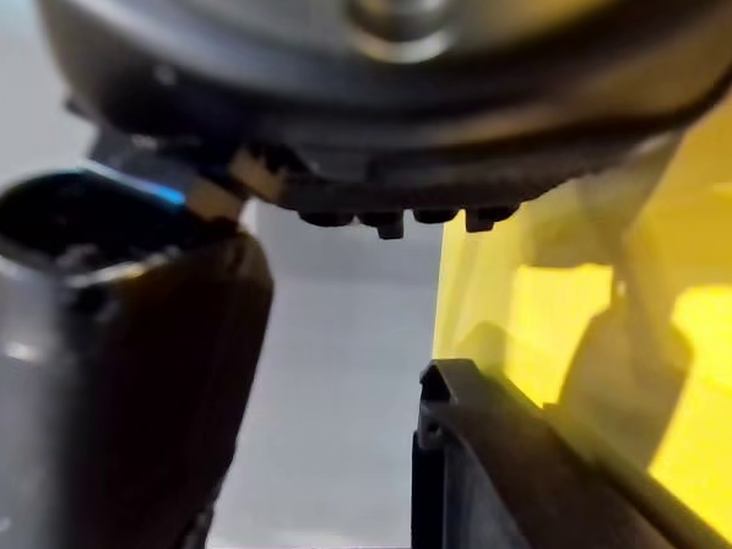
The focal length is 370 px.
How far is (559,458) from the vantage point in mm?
99

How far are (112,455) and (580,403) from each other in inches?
4.75

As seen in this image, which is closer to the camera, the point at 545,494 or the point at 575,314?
the point at 545,494

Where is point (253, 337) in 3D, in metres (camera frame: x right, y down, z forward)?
(-0.019, 0.011, 0.062)

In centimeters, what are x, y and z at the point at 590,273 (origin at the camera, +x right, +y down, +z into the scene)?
(7.0, 0.0, 11.6)

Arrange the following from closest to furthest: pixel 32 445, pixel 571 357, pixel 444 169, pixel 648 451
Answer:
pixel 32 445
pixel 444 169
pixel 648 451
pixel 571 357

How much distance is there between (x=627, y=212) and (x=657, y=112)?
61mm

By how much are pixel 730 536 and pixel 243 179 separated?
0.363 feet

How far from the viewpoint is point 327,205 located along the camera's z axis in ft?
0.252

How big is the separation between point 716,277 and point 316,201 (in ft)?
0.274

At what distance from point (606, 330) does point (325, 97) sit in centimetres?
10.2

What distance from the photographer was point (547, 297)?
13.8cm

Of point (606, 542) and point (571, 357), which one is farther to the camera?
point (571, 357)

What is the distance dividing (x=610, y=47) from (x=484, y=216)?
0.183 feet

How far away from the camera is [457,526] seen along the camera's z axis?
0.128 m

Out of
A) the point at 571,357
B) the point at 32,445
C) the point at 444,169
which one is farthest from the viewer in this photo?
the point at 571,357

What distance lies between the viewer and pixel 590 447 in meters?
0.106

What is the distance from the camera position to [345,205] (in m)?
0.078

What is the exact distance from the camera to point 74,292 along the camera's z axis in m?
0.037

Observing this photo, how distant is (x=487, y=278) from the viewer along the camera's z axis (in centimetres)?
19.8

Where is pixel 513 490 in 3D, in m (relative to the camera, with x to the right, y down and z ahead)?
(0.035, 0.051, 0.087)

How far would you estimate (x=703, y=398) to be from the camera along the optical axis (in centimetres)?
7.6

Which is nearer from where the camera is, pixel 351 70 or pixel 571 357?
pixel 351 70
